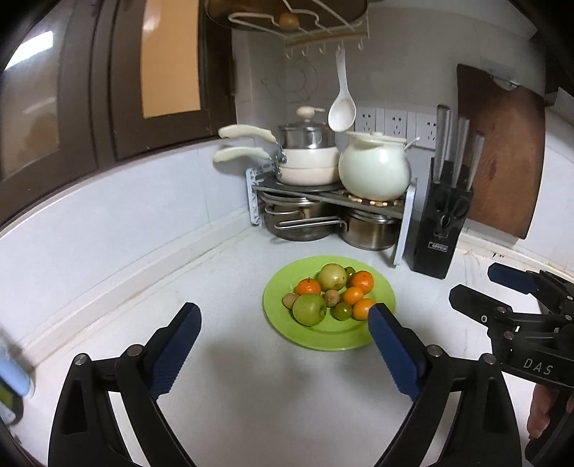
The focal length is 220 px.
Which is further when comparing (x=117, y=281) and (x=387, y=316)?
(x=117, y=281)

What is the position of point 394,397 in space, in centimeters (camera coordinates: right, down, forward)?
(13.8, 19.3, 20.3)

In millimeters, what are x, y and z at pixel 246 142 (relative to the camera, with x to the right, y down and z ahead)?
(-99, -267, 533)

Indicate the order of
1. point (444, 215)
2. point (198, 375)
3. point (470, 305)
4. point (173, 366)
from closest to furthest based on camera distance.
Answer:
1. point (173, 366)
2. point (470, 305)
3. point (198, 375)
4. point (444, 215)

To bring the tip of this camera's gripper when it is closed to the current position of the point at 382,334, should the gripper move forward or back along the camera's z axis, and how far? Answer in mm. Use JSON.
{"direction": "back", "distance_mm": 41}

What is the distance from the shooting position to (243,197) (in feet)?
1.956

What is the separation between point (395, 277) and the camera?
1.327 ft

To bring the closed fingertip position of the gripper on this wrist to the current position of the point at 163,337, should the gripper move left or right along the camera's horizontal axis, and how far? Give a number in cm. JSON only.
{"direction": "left", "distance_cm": 5.0}

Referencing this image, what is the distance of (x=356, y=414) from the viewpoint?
19.3 cm

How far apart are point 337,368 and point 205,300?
0.258 meters

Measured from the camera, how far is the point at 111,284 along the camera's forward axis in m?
0.343

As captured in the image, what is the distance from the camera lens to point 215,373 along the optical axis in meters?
0.254

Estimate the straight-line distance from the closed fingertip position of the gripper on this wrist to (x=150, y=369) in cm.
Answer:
8.7

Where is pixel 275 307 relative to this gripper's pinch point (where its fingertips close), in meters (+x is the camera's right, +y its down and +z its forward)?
(-0.014, 0.066, 0.212)

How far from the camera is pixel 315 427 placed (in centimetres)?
18.6

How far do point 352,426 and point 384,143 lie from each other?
0.432 meters

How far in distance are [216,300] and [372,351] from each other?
27.8cm

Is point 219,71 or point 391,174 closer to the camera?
point 391,174

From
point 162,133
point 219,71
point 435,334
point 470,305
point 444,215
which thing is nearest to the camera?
point 470,305

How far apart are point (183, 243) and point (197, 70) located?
0.464 m

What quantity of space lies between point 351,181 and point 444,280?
0.291 meters

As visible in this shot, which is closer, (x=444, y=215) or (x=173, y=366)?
(x=173, y=366)

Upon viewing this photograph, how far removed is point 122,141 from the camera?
0.338 metres

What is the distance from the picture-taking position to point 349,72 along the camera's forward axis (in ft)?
1.490

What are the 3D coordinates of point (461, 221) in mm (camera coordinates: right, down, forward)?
(333, -41, 316)

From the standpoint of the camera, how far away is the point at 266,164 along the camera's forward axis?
605 millimetres

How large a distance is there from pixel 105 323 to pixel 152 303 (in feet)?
0.394
